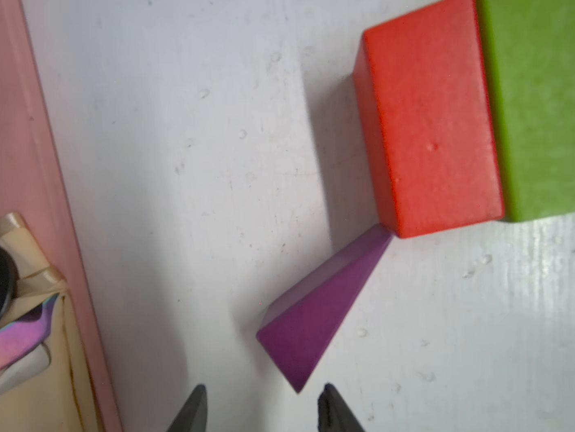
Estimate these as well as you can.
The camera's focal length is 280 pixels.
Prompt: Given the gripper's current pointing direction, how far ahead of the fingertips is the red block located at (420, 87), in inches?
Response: Looks like 1.0 in.

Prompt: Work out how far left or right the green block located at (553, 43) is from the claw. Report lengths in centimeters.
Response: Looks like 7.5 cm right.

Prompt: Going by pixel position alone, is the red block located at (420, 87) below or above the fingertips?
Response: In the camera image, the red block located at (420, 87) is above the fingertips.

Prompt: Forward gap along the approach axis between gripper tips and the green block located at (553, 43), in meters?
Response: Roughly 0.022 m ahead of the tips.

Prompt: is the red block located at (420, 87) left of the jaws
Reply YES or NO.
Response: NO.

